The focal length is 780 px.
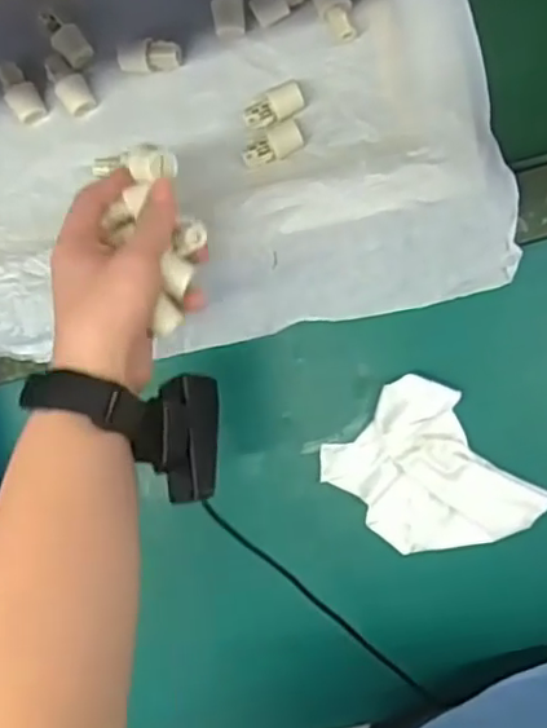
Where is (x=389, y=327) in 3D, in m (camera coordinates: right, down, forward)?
(0.083, -0.026, 0.551)

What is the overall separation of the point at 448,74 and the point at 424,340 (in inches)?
7.17

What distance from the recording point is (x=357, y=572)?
54.4 cm

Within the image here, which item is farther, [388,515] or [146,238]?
[388,515]

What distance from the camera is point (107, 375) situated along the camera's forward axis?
414 millimetres

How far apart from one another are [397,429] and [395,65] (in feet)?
0.844

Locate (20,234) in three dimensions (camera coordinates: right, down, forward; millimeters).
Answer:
(-184, -94, 568)

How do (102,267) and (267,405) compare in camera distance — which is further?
(267,405)

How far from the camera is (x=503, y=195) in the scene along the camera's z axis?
526 mm

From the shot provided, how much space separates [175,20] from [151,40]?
0.025m

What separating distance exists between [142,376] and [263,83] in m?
0.250

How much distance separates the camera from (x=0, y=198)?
1.906ft

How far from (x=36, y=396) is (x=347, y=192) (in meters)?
0.256

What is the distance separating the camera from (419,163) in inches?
20.45

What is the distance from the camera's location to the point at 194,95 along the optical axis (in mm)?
566

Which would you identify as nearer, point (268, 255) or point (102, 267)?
point (102, 267)

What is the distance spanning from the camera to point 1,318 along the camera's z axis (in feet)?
1.836

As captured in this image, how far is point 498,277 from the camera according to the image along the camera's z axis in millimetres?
533

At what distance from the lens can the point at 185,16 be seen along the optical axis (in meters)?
0.565

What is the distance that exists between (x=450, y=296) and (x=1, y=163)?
345mm

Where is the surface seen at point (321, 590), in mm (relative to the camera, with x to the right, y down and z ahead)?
(33, 158, 540)
